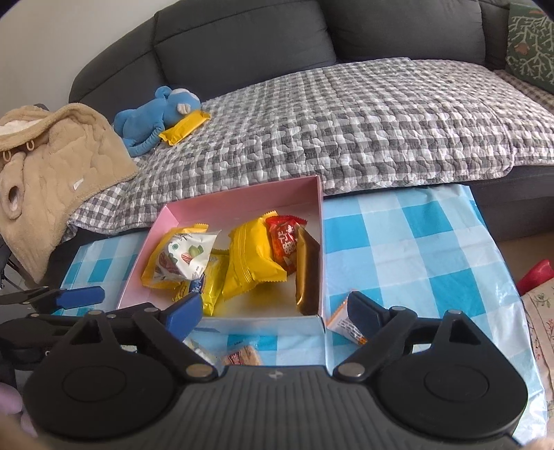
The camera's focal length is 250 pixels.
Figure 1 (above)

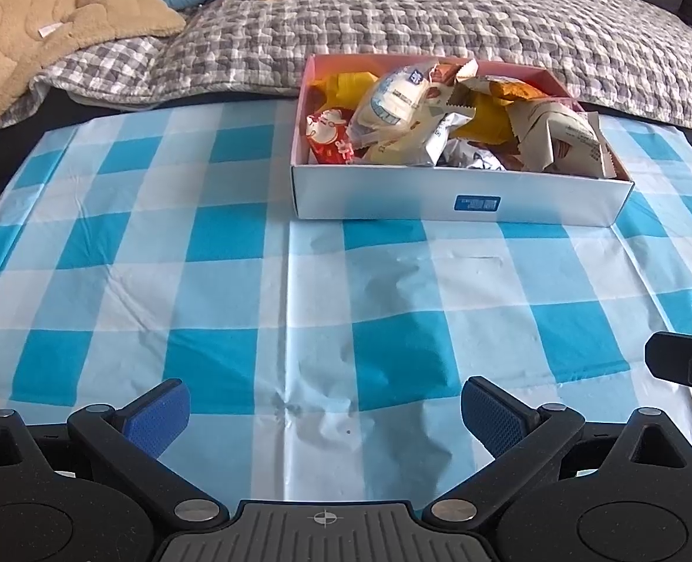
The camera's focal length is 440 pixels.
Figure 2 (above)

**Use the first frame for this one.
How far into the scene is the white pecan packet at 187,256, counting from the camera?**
Roughly 27 centimetres.

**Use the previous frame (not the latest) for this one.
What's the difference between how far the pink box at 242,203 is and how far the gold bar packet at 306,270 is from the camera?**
Roughly 13 centimetres.

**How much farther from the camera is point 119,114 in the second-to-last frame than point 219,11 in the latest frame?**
15 centimetres.

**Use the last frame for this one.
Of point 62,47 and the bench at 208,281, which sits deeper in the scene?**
Point 62,47.

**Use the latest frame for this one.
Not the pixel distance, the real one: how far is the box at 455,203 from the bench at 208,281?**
Roughly 17 centimetres.

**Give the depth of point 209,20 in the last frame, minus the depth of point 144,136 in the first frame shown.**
-15 centimetres.

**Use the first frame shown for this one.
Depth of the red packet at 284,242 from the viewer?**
Roughly 28 centimetres.

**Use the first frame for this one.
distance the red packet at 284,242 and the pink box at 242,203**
Roughly 12 centimetres.

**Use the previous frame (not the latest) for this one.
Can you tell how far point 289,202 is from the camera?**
Roughly 37 centimetres.

